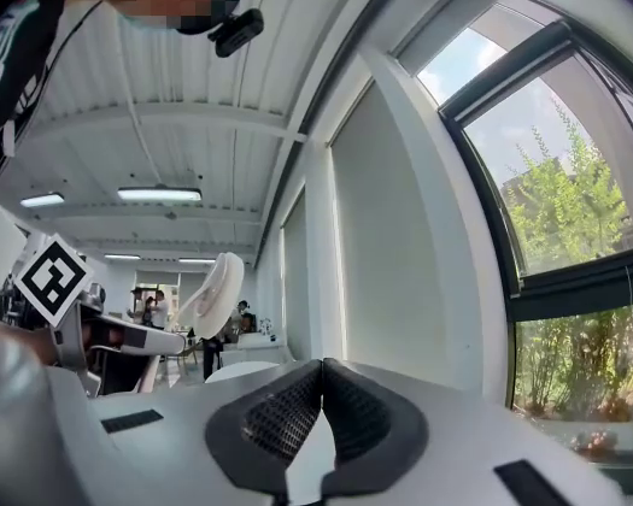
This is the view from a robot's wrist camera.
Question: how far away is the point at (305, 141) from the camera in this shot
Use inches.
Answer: roughly 72.1 inches

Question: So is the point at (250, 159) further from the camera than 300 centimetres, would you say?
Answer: no

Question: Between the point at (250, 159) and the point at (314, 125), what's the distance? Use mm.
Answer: roughly 1103 millimetres

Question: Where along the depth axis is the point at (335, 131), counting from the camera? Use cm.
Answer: roughly 154.3 centimetres

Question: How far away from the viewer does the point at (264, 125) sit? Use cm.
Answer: roughly 163.9 centimetres

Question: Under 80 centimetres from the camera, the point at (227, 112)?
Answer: no

